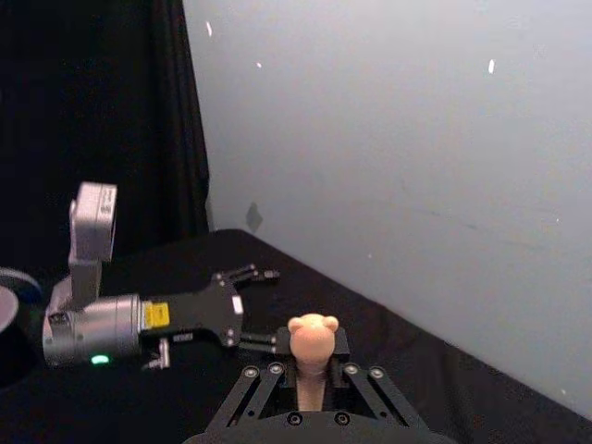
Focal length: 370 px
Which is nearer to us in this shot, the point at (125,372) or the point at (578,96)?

point at (578,96)

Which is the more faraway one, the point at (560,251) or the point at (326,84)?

point at (326,84)

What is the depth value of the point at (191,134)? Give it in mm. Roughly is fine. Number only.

906

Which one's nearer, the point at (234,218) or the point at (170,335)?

point at (170,335)

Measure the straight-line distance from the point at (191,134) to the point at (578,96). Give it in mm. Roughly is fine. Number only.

776

